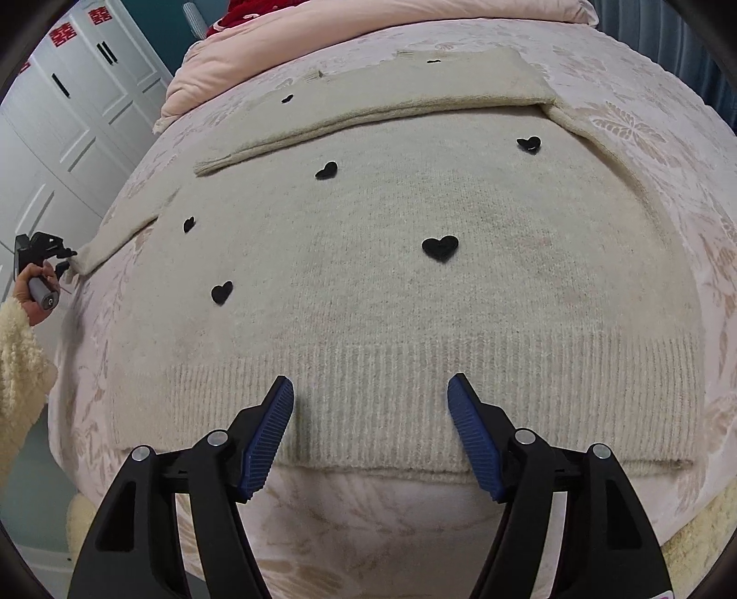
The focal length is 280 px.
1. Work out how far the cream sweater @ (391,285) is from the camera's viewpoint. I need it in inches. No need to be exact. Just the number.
6
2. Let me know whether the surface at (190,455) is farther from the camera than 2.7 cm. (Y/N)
Y
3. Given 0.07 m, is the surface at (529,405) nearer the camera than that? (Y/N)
N
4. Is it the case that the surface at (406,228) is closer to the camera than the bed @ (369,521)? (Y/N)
N
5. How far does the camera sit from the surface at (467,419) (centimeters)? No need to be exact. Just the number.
9
